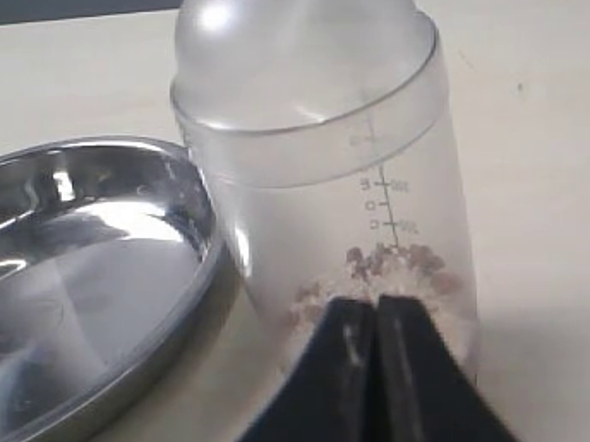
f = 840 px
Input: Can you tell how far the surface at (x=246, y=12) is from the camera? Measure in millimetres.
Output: The image puts the surface at (x=246, y=12) at a depth of 214 mm.
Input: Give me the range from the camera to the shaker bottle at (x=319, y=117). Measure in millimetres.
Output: Relative to the camera, the shaker bottle at (x=319, y=117) sits at a depth of 220 mm.
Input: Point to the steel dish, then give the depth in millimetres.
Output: (x=9, y=297), 426 mm
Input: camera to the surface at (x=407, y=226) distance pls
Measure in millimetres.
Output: From where the picture was taken, the surface at (x=407, y=226) is about 254 mm away.
